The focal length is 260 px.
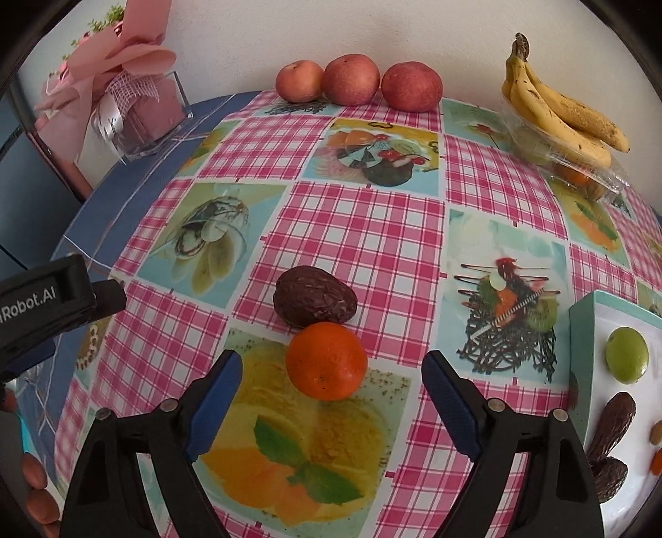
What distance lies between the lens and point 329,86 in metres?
0.25

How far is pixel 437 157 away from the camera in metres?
0.20

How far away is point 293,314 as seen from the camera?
0.13 meters

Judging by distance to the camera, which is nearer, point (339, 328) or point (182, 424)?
point (182, 424)

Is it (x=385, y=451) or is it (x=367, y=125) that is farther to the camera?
(x=367, y=125)

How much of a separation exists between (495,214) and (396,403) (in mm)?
158

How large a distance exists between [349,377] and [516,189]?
0.22 metres

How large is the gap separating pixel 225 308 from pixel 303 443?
0.10 m

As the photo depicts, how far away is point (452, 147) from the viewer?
20.8 cm

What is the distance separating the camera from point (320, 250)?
171 millimetres

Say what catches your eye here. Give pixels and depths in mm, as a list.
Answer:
- worktop (364, 236): 172 mm
- orange mandarin (326, 361): 107 mm

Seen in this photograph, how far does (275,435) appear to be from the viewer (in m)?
0.12

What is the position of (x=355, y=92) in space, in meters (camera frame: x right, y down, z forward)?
(0.031, -0.235, 0.245)

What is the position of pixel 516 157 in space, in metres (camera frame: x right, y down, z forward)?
(0.213, -0.145, 0.204)

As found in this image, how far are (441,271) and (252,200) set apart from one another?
0.16 m

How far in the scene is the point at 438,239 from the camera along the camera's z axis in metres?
0.16

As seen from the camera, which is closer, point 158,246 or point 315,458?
point 315,458

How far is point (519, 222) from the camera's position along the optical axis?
15.9 cm
